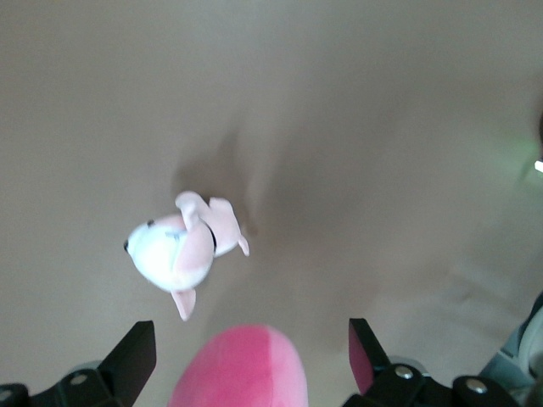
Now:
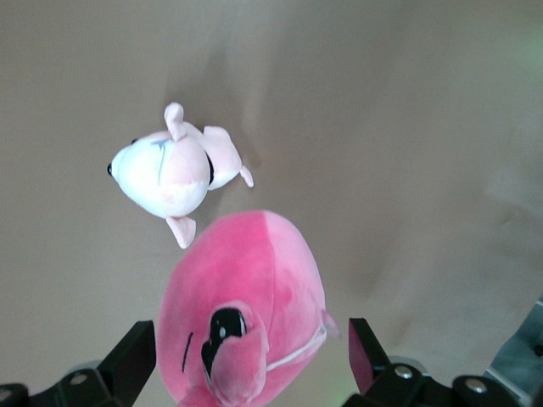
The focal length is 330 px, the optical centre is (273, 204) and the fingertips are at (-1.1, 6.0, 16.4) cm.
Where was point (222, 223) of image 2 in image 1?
[228, 334]
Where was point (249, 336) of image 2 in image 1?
out of view
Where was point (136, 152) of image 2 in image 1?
[152, 238]
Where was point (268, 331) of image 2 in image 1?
out of view
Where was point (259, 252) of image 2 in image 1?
[260, 385]
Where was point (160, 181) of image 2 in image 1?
[173, 268]
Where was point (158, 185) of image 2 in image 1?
[170, 271]
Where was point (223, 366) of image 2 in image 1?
out of view
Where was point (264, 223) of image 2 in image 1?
[268, 352]
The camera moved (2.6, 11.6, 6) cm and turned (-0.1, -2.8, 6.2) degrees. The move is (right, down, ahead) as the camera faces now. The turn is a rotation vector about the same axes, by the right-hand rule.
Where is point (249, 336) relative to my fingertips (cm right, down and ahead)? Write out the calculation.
In image 1: out of view, so can't triangulate
Depth ≈ 17.0 cm
Right of the camera = (x - centre x) · depth / focal length = (249 - 273) · 17.0 / 330 = -1.2 cm
Down from the camera = (y - centre y) · depth / focal length = (336 - 204) · 17.0 / 330 = 6.8 cm
Offset = (right, down, depth) - fingertips = (-1.2, 6.8, 17.0) - (-1.1, 6.0, 16.4) = (-0.1, 0.8, 0.6) cm
Between the fingers? maybe
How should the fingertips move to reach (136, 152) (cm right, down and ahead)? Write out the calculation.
In image 1: (152, 238)
Lens distortion: small
Corrected for the turn = (152, 238) rotated by (0.1, 2.8, -6.2) degrees = (174, 249)
Parallax in y = 249 - 152 = 97 px
Pixels from centre = 249 - 204 = 45 px
Depth = (focal length · move down - pixels from centre · move ahead) / parallax = (330 · 11.6 - 45 · 6) / 97 = (3828 - 270) / 97 = 3558 / 97 = 36.7 cm
Right of the camera ≈ -15.4 cm
Down from the camera ≈ -5.9 cm
Offset = (right, down, depth) - fingertips = (-15.4, -5.9, 36.7) - (-1.1, 6.0, 16.4) = (-14.3, -11.9, 20.3) cm
Between the fingers? no
